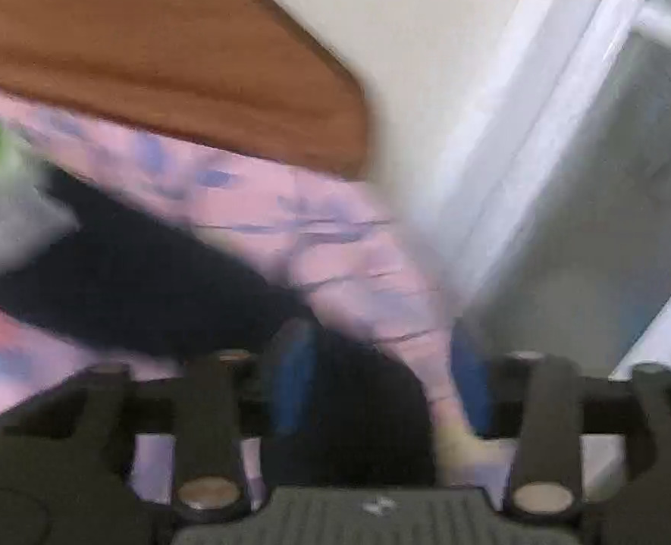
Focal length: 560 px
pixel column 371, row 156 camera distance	36.4 centimetres.
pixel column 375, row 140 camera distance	36.2 centimetres.
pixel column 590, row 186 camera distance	37.3 centimetres.
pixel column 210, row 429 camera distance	7.6 centimetres.
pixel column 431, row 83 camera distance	35.0 centimetres.
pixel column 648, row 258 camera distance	34.0 centimetres.
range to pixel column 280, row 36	30.8 centimetres.
